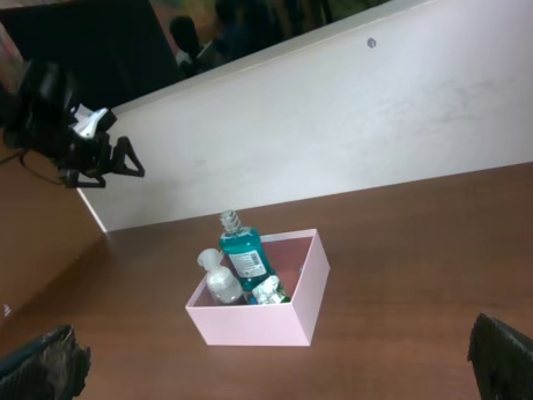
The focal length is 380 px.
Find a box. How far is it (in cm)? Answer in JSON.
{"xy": [243, 324], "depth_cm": 59.2}
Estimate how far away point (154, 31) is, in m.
1.057
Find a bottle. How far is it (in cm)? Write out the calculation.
Pixel: (222, 283)
Opposite edges: (201, 252), (235, 303)
Span in pixels = sqrt((235 - 201)**2 + (303 - 252)**2) = 61 px
Actual span ~ 9.7 cm
Depth = focal length * actual span / span in pixels = 380 * 9.7 / 61 = 60.4 cm
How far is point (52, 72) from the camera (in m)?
0.553
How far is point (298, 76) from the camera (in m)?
0.868
